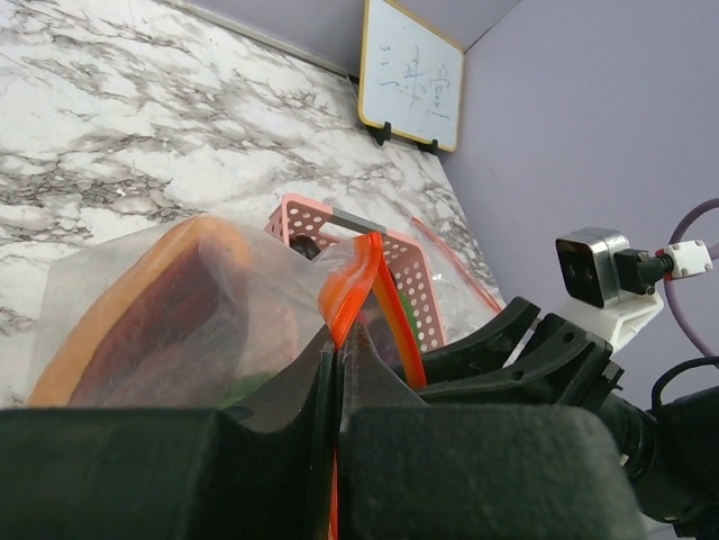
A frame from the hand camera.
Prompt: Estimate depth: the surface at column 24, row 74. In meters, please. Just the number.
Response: 0.399

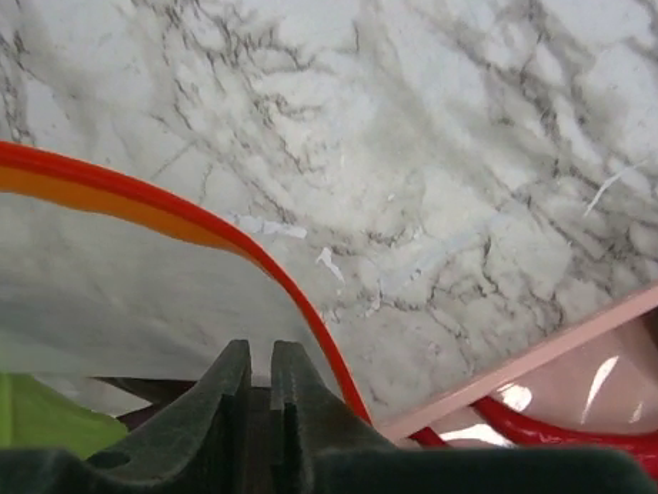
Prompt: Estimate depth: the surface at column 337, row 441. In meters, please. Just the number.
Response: 0.080

